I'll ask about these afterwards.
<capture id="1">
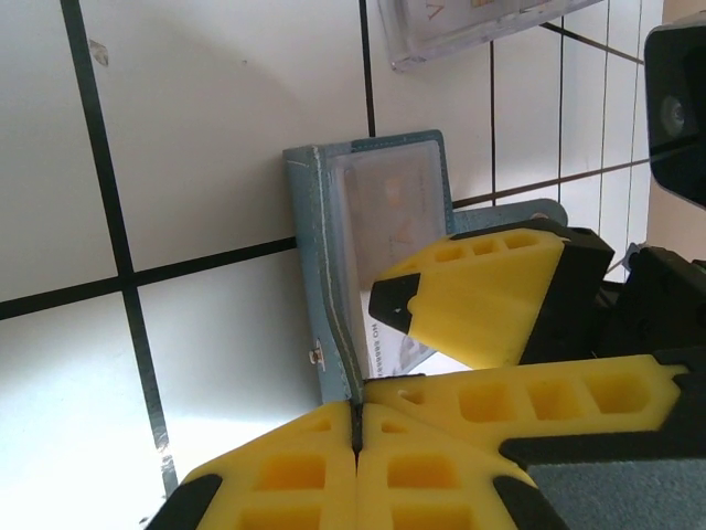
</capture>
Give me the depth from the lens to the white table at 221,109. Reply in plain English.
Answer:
I'd estimate 5.0 inches.
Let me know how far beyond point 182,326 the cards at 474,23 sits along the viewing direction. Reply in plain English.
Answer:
1.5 inches.
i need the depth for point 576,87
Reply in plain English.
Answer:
It's roughly 12.7 inches from the lens.
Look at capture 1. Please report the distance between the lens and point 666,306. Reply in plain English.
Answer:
I'd estimate 4.7 inches.
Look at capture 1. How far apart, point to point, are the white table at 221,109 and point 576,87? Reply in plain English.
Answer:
Just about 11.7 inches.
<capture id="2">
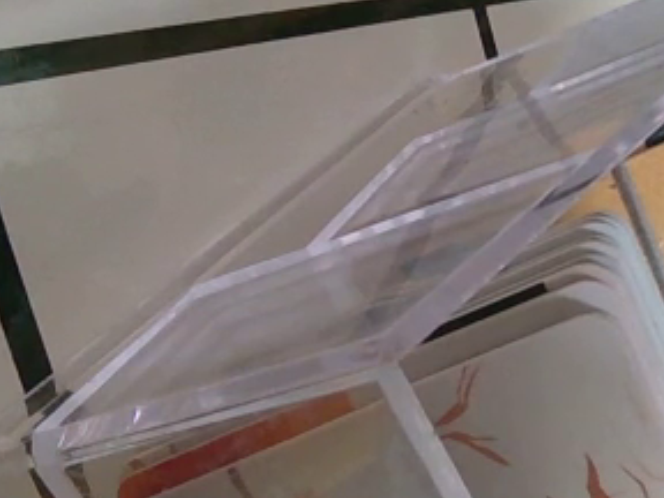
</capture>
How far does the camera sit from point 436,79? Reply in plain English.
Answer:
I'd say 6.0 inches.
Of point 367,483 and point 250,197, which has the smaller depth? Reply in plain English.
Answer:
Point 367,483 is closest.
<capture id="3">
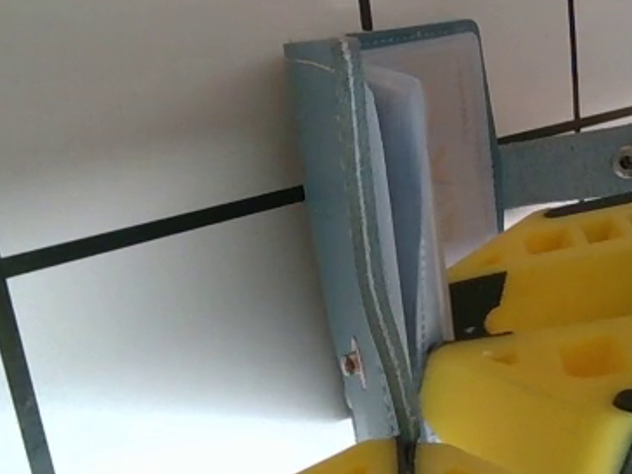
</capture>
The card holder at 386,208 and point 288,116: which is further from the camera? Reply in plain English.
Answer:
Point 288,116 is farther.
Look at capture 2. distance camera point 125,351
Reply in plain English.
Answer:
It's about 4.1 inches away.
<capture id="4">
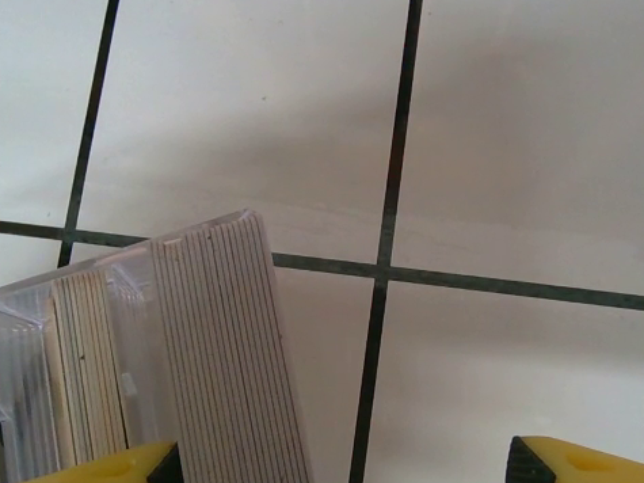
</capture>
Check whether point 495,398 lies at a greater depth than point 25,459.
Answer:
yes
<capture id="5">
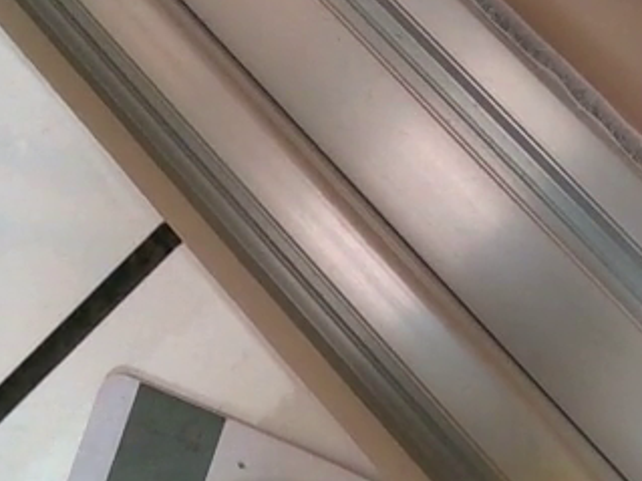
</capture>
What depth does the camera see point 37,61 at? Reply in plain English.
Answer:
Depth: 4.5 inches.
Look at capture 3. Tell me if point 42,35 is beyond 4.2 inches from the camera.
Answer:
yes
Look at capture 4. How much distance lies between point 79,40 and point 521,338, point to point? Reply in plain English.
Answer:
roughly 6.6 inches
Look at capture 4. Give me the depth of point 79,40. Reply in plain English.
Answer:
Roughly 7.2 inches from the viewpoint.
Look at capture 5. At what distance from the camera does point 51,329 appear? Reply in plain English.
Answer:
4.3 inches from the camera.
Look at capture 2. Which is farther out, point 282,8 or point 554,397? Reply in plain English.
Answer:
Point 282,8 lies farther out.
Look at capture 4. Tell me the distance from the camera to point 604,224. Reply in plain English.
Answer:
Maybe 5.7 inches.
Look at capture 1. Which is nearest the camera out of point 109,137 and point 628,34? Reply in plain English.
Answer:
Point 109,137 is closest.
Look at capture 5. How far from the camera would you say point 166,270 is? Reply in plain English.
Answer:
I'd say 4.2 inches.
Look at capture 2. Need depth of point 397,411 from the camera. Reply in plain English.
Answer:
Looks like 3.3 inches.
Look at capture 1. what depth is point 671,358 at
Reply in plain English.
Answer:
It's about 3.4 inches away.
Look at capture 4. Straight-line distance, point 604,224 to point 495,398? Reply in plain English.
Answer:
That's roughly 2.2 inches.
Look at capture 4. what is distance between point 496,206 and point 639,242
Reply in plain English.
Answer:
I'd say 1.5 inches.
